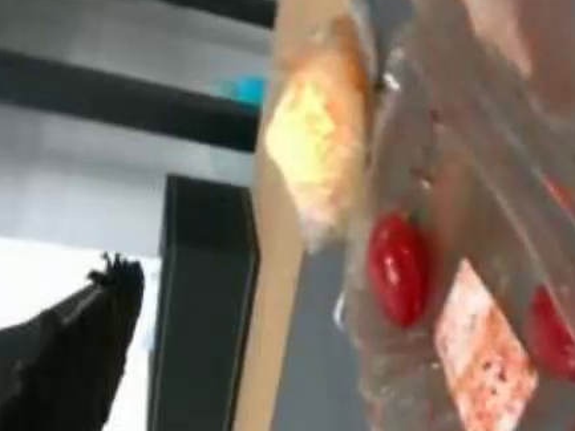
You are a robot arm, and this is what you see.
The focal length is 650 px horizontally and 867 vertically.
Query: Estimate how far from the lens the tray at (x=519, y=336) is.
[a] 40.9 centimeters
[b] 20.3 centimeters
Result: b
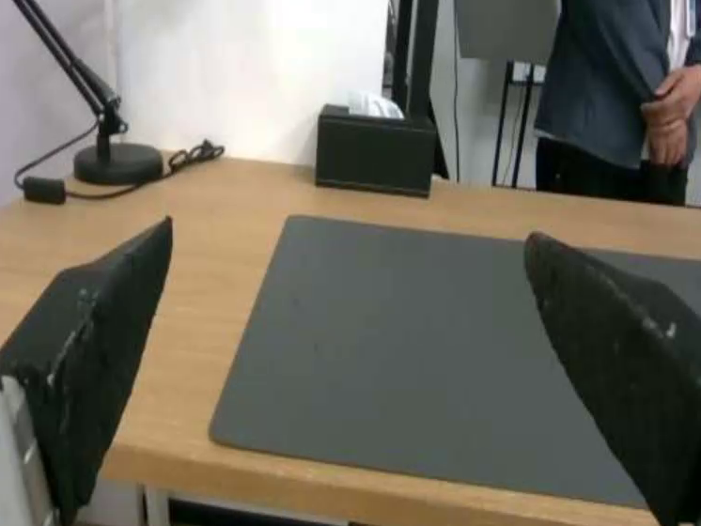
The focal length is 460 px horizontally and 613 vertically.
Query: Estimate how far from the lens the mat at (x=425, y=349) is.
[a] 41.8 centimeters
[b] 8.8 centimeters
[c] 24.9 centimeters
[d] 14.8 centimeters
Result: a
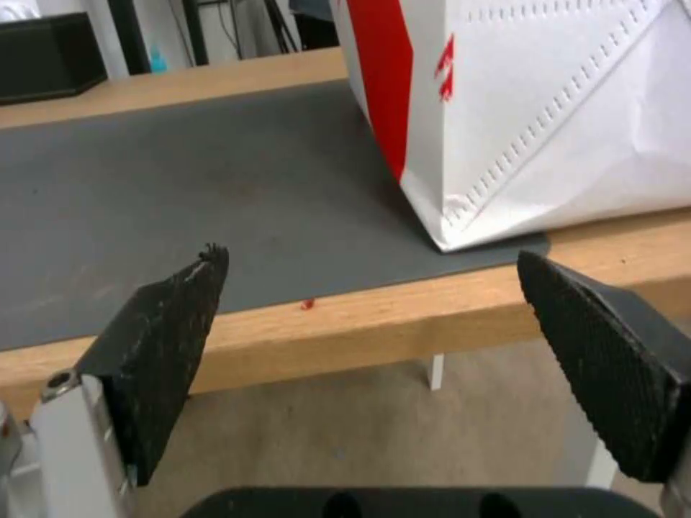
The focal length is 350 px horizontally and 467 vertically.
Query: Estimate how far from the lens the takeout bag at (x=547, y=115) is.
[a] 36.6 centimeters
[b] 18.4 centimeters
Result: b
